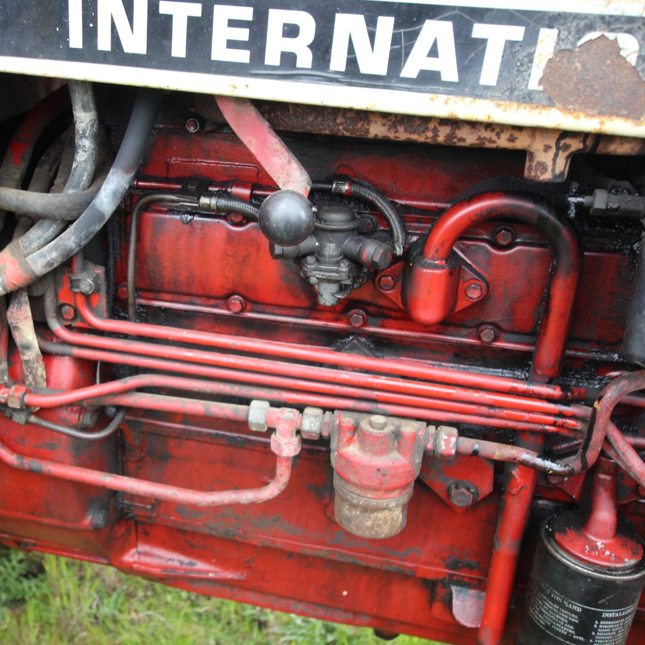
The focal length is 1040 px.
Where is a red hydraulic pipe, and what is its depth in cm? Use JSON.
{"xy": [346, 393], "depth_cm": 96.5}
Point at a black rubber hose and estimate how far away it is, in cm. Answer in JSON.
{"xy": [78, 227], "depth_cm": 95.4}
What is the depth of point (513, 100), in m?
0.793
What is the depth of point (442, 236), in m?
0.914
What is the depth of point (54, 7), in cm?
85.3
